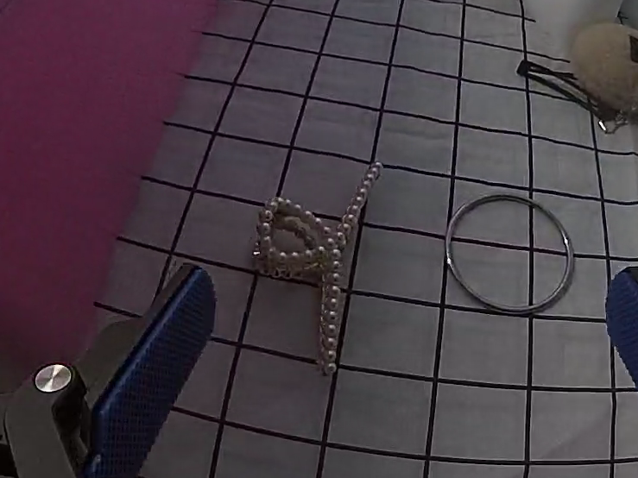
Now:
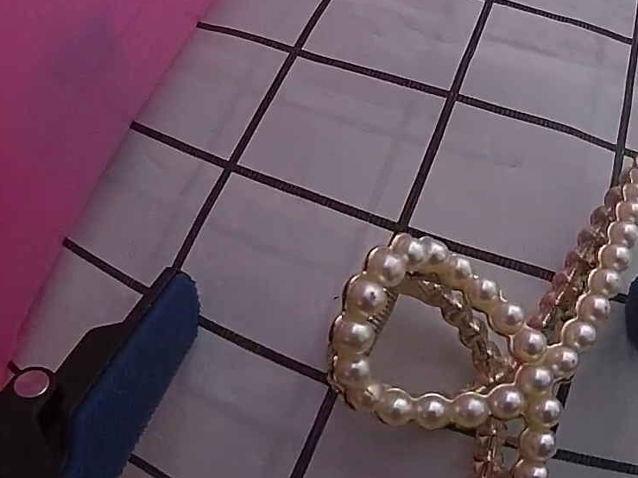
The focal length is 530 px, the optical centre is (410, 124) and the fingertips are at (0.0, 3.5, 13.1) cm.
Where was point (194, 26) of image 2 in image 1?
[163, 125]
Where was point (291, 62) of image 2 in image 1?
[213, 139]
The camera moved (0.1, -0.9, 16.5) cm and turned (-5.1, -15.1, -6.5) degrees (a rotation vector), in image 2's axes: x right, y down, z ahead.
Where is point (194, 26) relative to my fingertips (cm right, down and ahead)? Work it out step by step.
In image 1: (163, 125)
Lens distortion: too large to triangulate
Depth ≈ 14.9 cm
Right of the camera ≈ -6.5 cm
Down from the camera ≈ -3.0 cm
Offset = (right, down, depth) - fingertips = (-6.5, -3.0, 14.9) - (0.0, 3.5, 13.1) = (-6.5, -6.5, 1.8) cm
If I closed now, would that point be between the fingertips? no
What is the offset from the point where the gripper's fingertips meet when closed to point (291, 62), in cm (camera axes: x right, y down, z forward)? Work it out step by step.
In image 1: (213, 139)
Lens distortion: too large to triangulate
Depth ≈ 14.7 cm
Right of the camera = (x - centre x) · depth / focal length = (291 - 410) · 14.7 / 530 = -3.3 cm
Down from the camera = (y - centre y) · depth / focal length = (62 - 124) · 14.7 / 530 = -1.7 cm
Offset = (right, down, depth) - fingertips = (-3.3, -1.7, 14.7) - (0.0, 3.5, 13.1) = (-3.3, -5.2, 1.6) cm
If I closed now, would that point be between the fingertips? no
